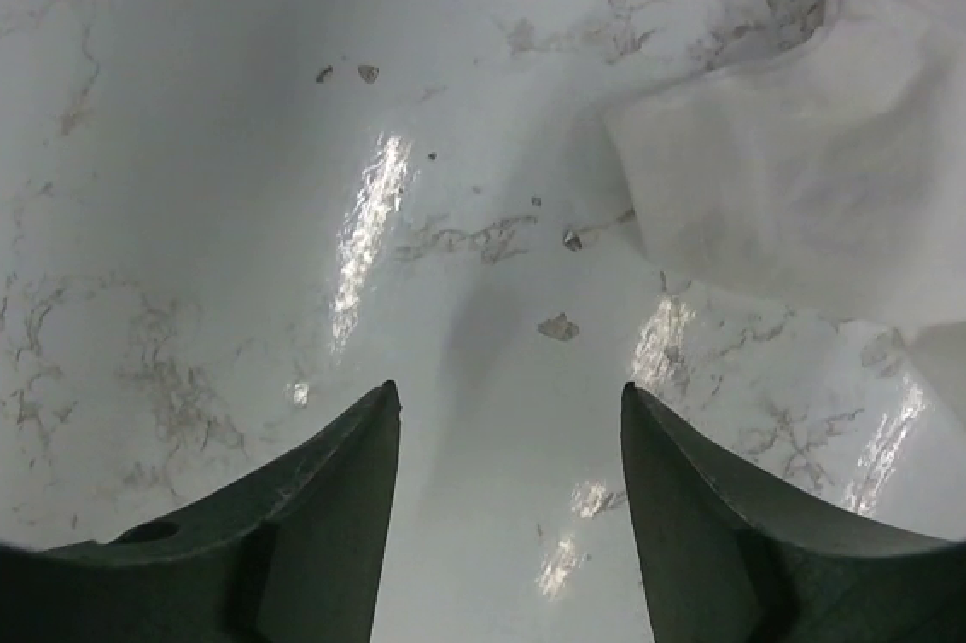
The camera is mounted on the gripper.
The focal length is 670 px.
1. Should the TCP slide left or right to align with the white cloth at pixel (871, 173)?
Right.
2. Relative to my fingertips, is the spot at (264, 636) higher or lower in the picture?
Lower.
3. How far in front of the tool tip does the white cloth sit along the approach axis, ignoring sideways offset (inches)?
2.3 inches.
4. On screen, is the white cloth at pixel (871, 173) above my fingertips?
Yes.
